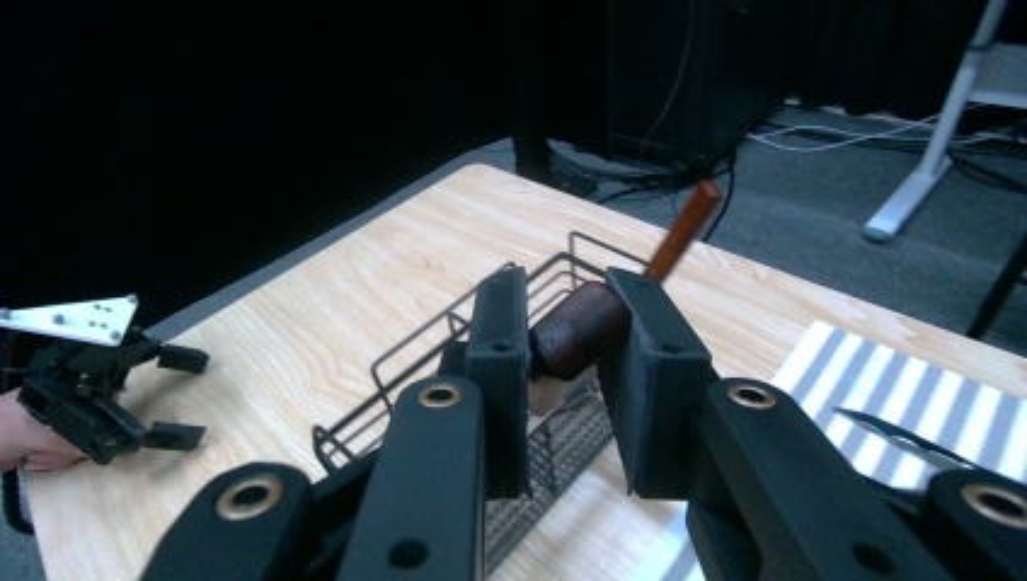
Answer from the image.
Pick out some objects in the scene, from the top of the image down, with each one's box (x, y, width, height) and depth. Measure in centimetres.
white metal table leg: [862, 0, 143, 242]; 138.4 cm
black cable: [949, 153, 78, 41]; 159.0 cm
black wire basket: [312, 232, 332, 339]; 40.4 cm
striped cloth placemat: [635, 322, 392, 259]; 41.5 cm

